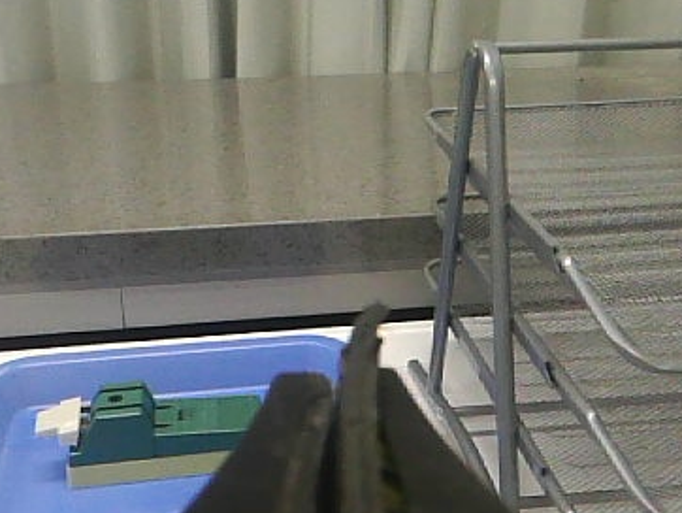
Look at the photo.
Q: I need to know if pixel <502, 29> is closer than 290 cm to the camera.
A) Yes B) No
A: A
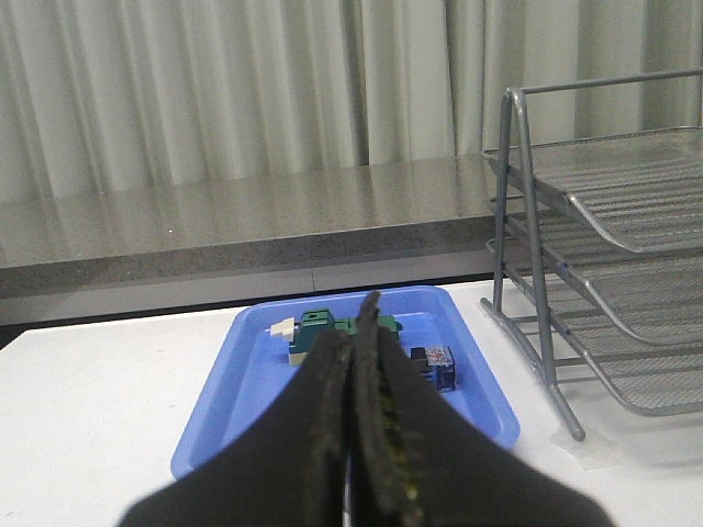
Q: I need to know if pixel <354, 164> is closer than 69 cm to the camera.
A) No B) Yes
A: A
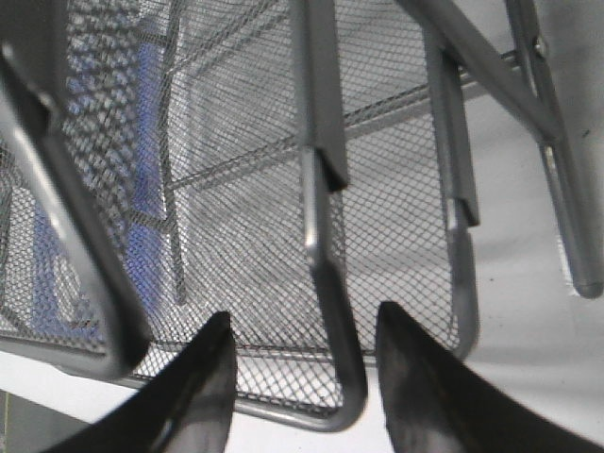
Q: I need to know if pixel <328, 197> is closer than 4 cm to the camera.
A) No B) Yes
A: A
